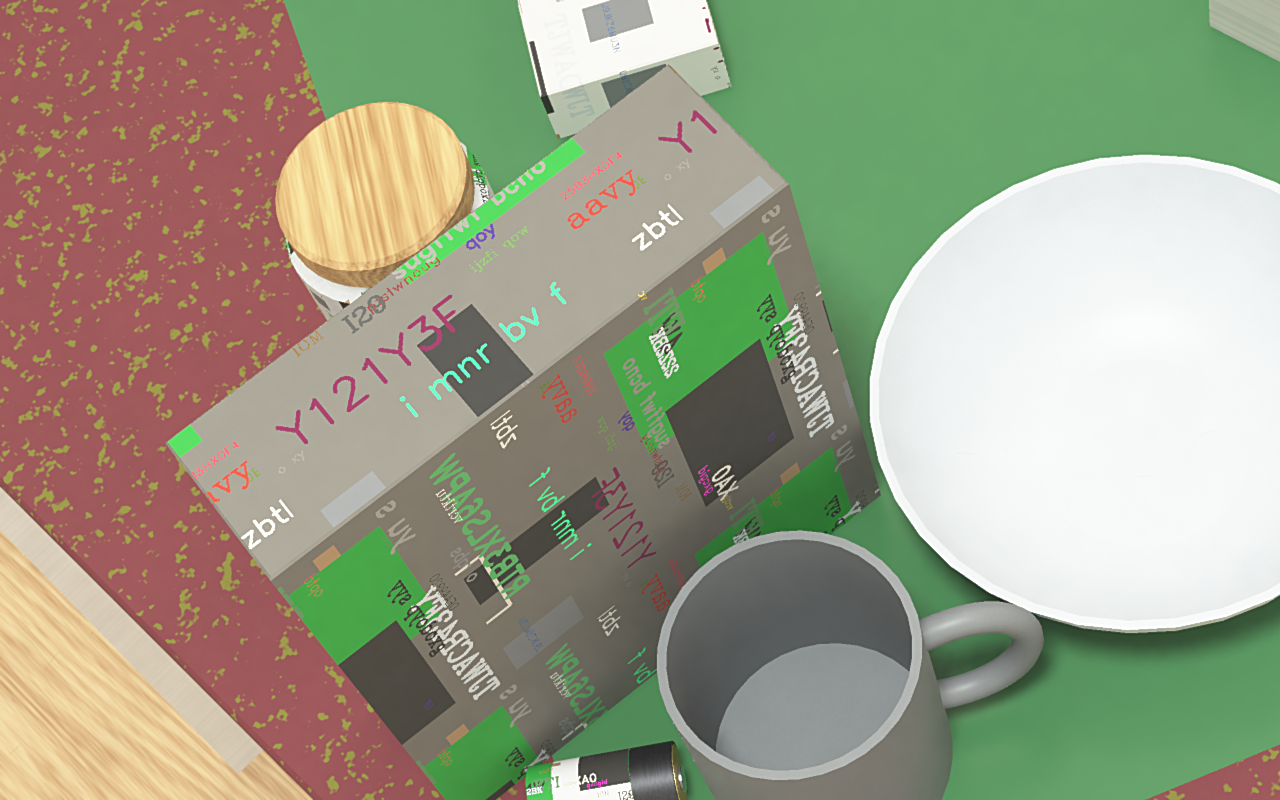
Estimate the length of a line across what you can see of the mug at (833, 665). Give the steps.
Actual size: about 12.5 cm
Endpoints: (657, 665), (1032, 665)
Size in pixels = 1032 - 657 = 375 px
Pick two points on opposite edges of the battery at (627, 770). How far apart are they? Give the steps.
Actual size: about 5.2 cm
Endpoints: (527, 770), (683, 770)
Size in pixels = 683 - 527 = 156 px
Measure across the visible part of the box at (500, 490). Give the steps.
Actual size: about 18.4 cm
Endpoints: (313, 634), (809, 255)
Size in pixels = sqrt((809 - 313)^2 + (634 - 255)^2) = 624 px
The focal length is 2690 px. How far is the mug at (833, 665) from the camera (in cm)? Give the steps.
Distance = focal length * actual size / size in pixels = 2690 * 12.5 / 375 = 89.7 cm
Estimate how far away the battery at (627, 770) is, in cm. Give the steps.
Distance = focal length * actual size / size in pixels = 2690 * 5.2 / 156 = 89.7 cm
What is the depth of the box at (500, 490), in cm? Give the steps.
Distance = focal length * actual size / size in pixels = 2690 * 18.4 / 624 = 79.3 cm
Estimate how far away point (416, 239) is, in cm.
88.4
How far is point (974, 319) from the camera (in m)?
0.939
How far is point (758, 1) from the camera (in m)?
1.054
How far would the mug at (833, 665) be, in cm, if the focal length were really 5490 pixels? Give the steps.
Distance = focal length * actual size / size in pixels = 5490 * 12.5 / 375 = 183.0 cm
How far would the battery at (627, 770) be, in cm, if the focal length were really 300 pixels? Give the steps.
Distance = focal length * actual size / size in pixels = 300 * 5.2 / 156 = 10.0 cm
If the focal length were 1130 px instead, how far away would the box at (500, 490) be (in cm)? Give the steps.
Distance = focal length * actual size / size in pixels = 1130 * 18.4 / 624 = 33.3 cm
